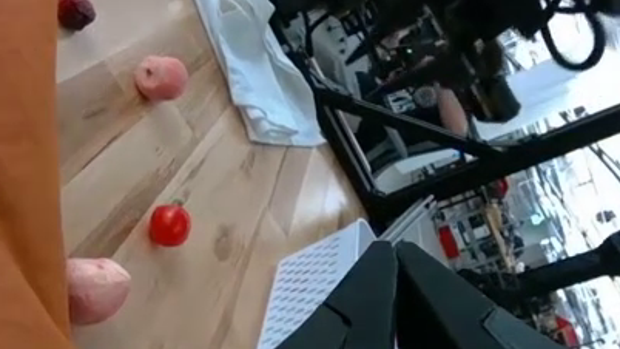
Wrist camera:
The point at (88, 42) further away than the point at (488, 16)?

no

The point at (16, 203) further away than the point at (121, 286)?

no

The point at (187, 28) further away than the point at (181, 119)?

yes

